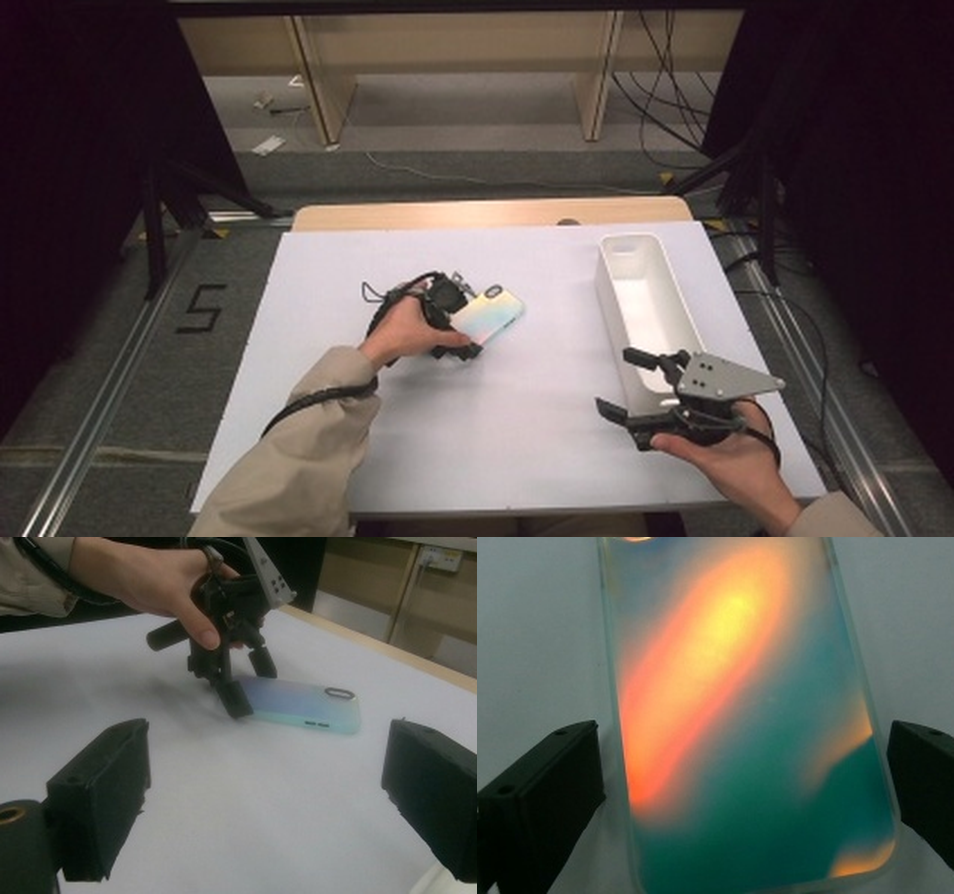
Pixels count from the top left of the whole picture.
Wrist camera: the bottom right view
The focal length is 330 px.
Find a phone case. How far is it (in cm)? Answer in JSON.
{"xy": [742, 713], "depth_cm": 10.3}
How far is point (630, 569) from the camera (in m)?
0.118
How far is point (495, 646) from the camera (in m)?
0.112
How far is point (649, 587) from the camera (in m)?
0.116
